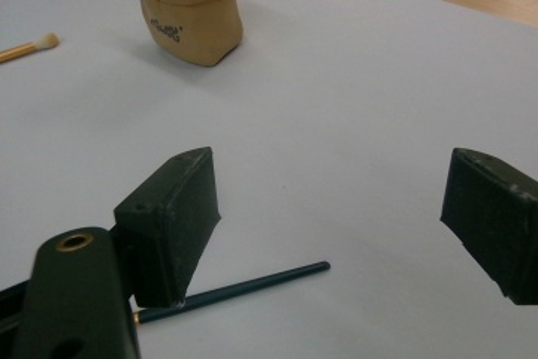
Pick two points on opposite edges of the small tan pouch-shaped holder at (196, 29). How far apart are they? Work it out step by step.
Actual size ≈ 7.6 cm
Edges: (151, 32), (241, 32)
Size in pixels = 241 - 151 = 90 px
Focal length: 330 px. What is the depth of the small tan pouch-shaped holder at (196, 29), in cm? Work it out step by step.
Distance from the camera = focal length * actual size / size in pixels = 330 * 7.6 / 90 = 27.9 cm
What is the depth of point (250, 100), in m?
0.27
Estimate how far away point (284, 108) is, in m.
0.27
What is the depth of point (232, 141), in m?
0.25
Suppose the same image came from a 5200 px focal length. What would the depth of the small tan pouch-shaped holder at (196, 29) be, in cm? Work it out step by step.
Distance from the camera = focal length * actual size / size in pixels = 5200 * 7.6 / 90 = 439.1 cm
